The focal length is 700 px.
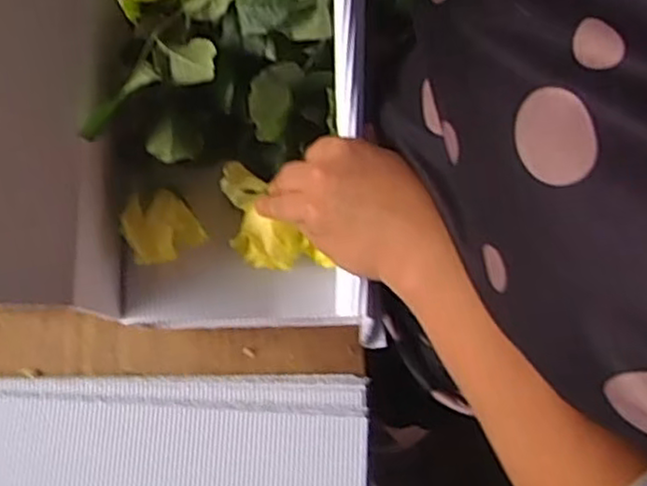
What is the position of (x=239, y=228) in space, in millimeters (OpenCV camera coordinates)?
(-54, -9, 447)

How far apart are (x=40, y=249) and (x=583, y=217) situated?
28.7 centimetres

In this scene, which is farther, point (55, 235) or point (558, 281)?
point (55, 235)

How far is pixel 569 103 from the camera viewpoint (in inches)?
9.61

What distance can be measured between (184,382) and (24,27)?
0.273 metres

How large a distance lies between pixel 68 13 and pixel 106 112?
6.8 cm

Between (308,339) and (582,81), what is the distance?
1.135 feet

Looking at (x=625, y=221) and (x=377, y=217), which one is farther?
(x=377, y=217)

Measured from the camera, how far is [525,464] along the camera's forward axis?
12.73 inches

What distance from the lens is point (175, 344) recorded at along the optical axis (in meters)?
0.545

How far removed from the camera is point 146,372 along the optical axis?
21.07 inches

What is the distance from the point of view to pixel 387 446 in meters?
1.256

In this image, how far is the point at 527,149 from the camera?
0.261 meters

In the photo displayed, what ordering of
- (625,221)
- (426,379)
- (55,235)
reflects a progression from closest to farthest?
(625,221), (55,235), (426,379)

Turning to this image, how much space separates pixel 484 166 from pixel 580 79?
0.177 feet

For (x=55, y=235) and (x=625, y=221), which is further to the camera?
(x=55, y=235)

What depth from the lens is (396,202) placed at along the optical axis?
347 mm

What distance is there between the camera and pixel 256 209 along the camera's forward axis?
0.435m

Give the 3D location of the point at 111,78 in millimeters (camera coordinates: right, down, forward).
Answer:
(-129, -99, 415)

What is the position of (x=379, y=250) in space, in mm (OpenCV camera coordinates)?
(28, 3, 349)

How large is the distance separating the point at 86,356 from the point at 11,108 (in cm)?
22.2

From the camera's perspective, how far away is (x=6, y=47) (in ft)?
1.293

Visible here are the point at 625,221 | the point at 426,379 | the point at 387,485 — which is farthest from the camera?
the point at 387,485
